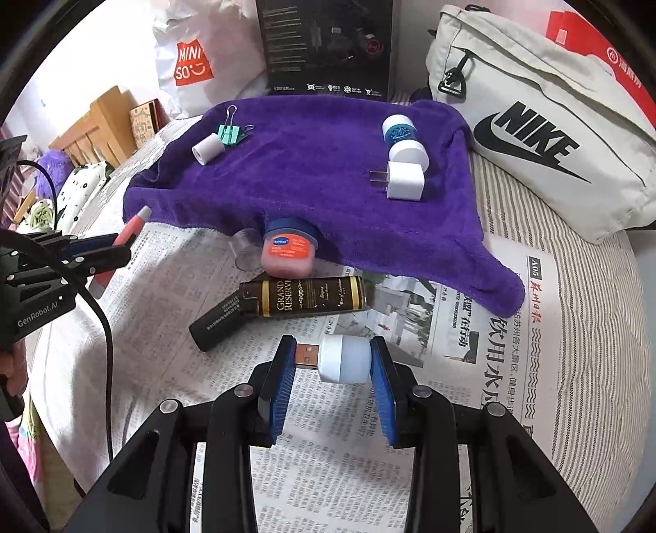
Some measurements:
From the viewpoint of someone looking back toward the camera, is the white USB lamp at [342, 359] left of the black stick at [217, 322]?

yes

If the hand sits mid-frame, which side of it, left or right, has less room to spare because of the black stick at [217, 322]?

left

